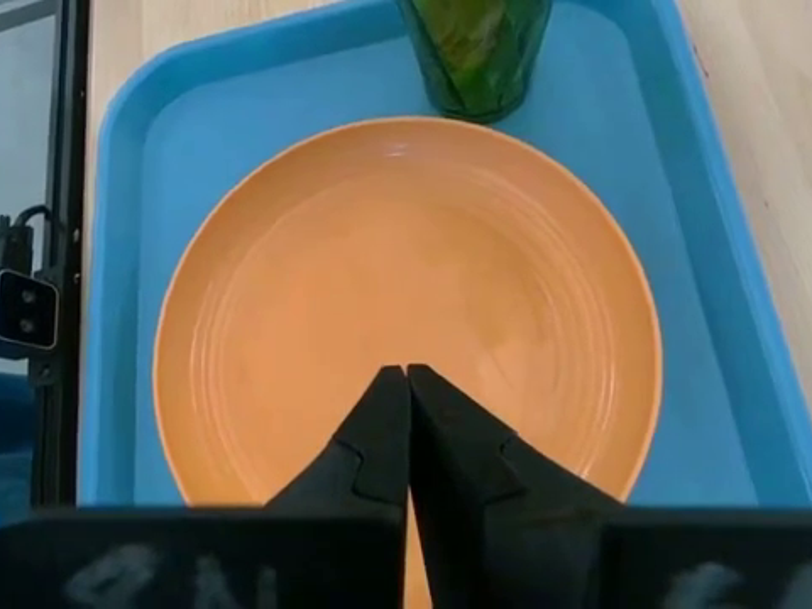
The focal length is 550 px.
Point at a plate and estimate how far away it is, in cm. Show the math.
Position in the image: (411, 244)
Endpoints: (161, 313), (654, 305)
Apparent size = √((654 - 161)² + (313 - 305)²) = 493 px
Actual size ≈ 25.4 cm
Depth = focal length × actual size / apparent size = 550 × 25.4 / 493 = 28.3 cm
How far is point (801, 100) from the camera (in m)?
0.28
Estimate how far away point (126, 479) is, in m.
0.32
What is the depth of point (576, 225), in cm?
27.2
